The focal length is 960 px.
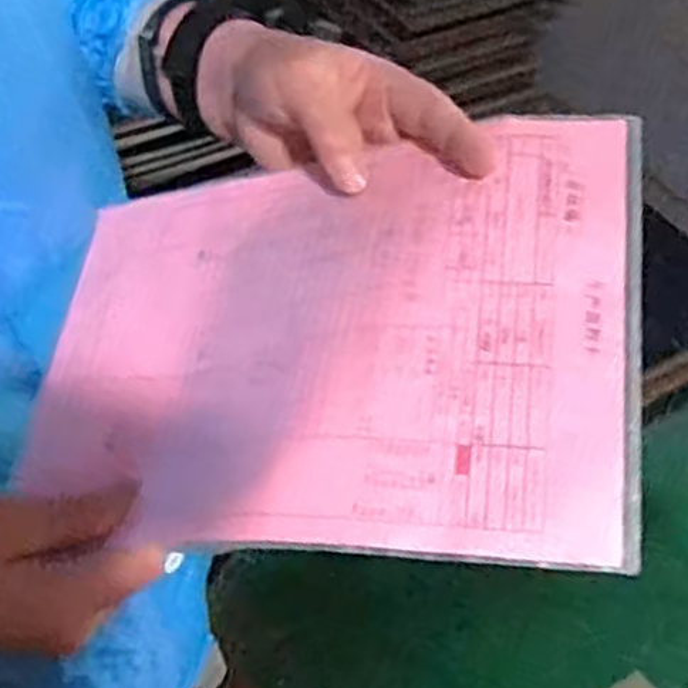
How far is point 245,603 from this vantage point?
1408mm

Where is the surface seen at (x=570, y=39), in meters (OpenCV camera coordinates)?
(0.453, -0.605, 1.943)

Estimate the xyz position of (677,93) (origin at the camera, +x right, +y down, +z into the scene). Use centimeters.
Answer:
(63.6, -47.6, 184.3)

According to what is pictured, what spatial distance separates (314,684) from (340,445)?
3.311 ft

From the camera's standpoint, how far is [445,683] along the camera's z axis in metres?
1.354

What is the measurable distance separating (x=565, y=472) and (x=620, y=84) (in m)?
1.706

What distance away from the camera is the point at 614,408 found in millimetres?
386

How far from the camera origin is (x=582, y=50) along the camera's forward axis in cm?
195.1

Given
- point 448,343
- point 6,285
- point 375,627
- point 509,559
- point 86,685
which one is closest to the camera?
point 509,559

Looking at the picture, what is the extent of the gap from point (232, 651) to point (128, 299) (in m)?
0.980

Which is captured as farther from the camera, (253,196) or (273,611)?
(273,611)

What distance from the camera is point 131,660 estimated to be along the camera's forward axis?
28.97 inches

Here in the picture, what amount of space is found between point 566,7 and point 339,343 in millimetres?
1680

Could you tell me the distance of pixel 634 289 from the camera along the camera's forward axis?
1.343 ft

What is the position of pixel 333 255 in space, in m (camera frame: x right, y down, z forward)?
(-0.005, -0.041, 0.462)

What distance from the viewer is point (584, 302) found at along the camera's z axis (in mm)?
410

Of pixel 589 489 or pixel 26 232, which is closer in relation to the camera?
pixel 589 489

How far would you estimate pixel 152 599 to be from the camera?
2.382 feet

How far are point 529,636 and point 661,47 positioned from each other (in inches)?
44.68

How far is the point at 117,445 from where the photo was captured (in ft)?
1.538

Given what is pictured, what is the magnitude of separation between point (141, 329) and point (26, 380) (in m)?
0.078

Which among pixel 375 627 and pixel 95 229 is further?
pixel 375 627

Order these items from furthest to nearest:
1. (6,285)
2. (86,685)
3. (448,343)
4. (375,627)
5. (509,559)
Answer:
(375,627) > (86,685) > (6,285) > (448,343) > (509,559)
